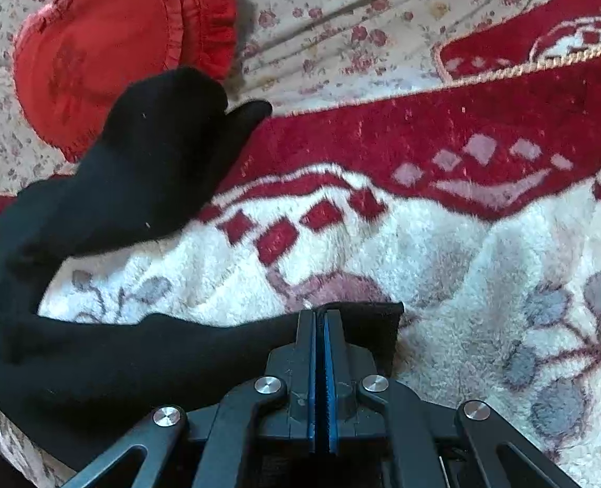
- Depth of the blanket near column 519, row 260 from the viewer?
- around 0.138 meters
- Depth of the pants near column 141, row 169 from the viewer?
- around 0.209 meters
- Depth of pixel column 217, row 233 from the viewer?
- around 0.202 meters
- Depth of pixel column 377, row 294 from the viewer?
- around 0.154 meters
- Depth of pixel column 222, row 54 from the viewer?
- around 0.365 meters
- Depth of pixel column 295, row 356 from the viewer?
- around 0.094 meters
